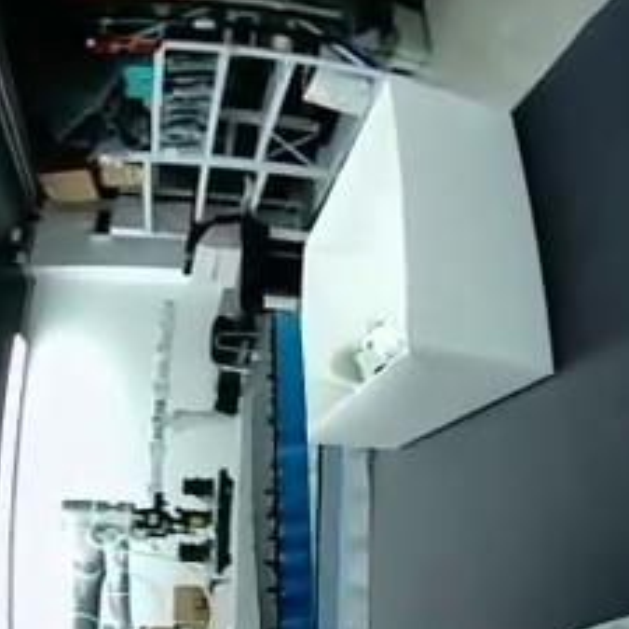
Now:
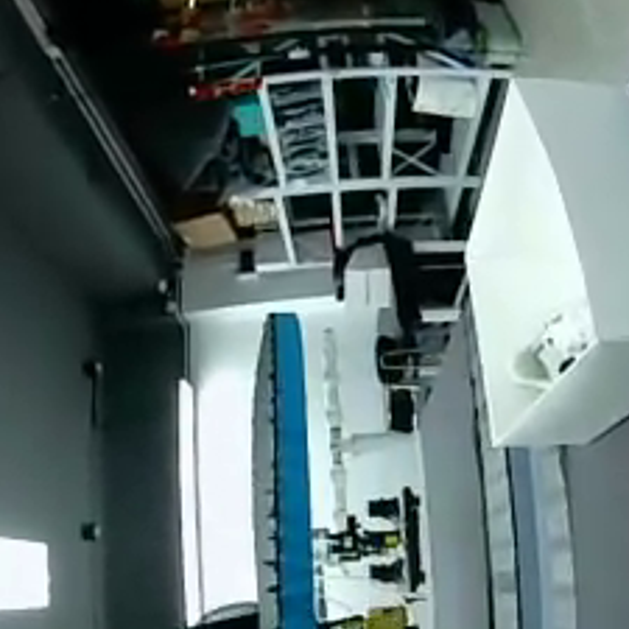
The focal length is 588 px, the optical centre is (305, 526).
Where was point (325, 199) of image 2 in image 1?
[193, 172]
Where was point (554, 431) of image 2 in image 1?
[359, 434]
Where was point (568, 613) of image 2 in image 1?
[361, 615]
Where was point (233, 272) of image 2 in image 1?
[87, 231]
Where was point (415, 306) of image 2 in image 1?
[259, 290]
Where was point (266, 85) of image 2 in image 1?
[165, 49]
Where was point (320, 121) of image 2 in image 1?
[207, 94]
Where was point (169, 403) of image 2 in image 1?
[2, 357]
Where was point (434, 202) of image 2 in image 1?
[301, 192]
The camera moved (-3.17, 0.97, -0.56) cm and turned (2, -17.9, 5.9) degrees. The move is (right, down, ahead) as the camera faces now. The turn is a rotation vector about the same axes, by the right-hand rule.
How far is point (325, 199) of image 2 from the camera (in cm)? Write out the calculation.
Same point in image 1: (193, 172)
Lens distortion: too large to triangulate
Depth ~ 412.0 cm
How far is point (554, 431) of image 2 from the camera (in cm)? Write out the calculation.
Same point in image 1: (359, 434)
Lens distortion: too large to triangulate
Depth ~ 67.4 cm
